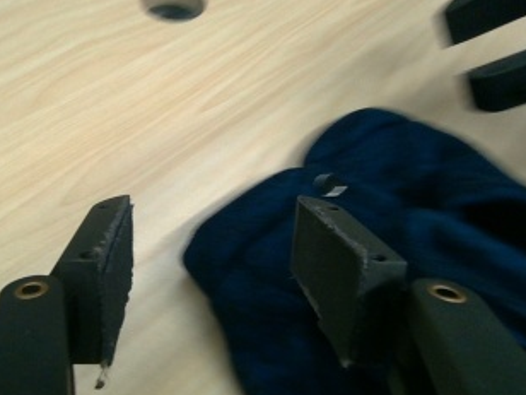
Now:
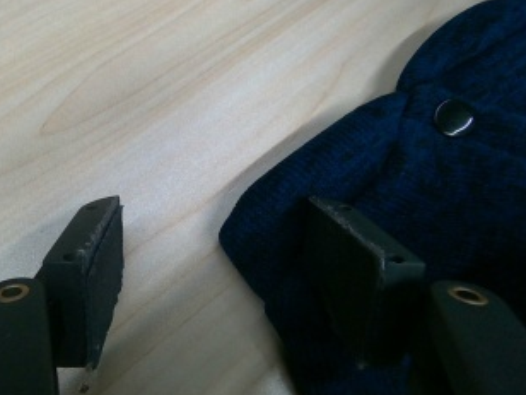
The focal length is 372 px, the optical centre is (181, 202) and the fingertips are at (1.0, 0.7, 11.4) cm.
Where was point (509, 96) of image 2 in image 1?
[365, 173]
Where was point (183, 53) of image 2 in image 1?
[156, 149]
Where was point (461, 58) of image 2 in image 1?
[339, 147]
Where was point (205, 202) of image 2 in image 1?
[166, 246]
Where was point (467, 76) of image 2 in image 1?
[341, 159]
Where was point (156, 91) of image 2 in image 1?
[138, 175]
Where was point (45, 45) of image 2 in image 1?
[66, 146]
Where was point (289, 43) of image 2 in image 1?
[228, 140]
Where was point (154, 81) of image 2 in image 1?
[137, 168]
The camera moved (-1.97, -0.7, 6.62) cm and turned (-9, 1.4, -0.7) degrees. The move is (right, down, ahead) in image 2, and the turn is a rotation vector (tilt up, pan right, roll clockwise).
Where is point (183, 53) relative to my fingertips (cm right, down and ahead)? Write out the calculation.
Same point in image 1: (156, 149)
Lens distortion: small
Corrected for the turn = (156, 149) rotated by (9, -1.4, 0.7) degrees = (147, 87)
Parallax in x = 147 - 183 = -36 px
Pixels from centre = 147 - 181 = -34 px
Depth = (focal length * move right - pixels from centre * move ahead) / parallax = (372 * (-1.97) - (-34) * 6.62) / (-36) = (-732.84 - (-225.08)) / (-36) = -507.76 / (-36) = 14.1 cm
Right of the camera = (x - centre x) * depth / focal length = (183 - 181) * 14.1 / 372 = 0.1 cm
Down from the camera = (y - centre y) * depth / focal length = (53 - 202) * 14.1 / 372 = -5.6 cm
From the fingertips = (right, down, depth) - fingertips = (0.1, -5.6, 14.1) - (1.0, 0.7, 11.4) = (-0.9, -6.3, 2.7) cm
Between the fingers? no
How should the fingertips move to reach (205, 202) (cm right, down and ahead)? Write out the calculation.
Same point in image 1: (166, 246)
Lens distortion: small
Corrected for the turn = (166, 246) rotated by (9, -1.4, 0.7) degrees = (157, 187)
Parallax in x = 157 - 205 = -48 px
Pixels from centre = 157 - 181 = -24 px
Depth = (focal length * move right - pixels from centre * move ahead) / parallax = (372 * (-1.97) - (-24) * 6.62) / (-48) = (-732.84 - (-158.88)) / (-48) = -573.96 / (-48) = 12.0 cm
Right of the camera = (x - centre x) * depth / focal length = (205 - 181) * 12.0 / 372 = 0.8 cm
Down from the camera = (y - centre y) * depth / focal length = (202 - 202) * 12.0 / 372 = 0.0 cm
From the fingertips = (right, down, depth) - fingertips = (0.8, 0.0, 12.0) - (1.0, 0.7, 11.4) = (-0.2, -0.7, 0.6) cm
Between the fingers? maybe
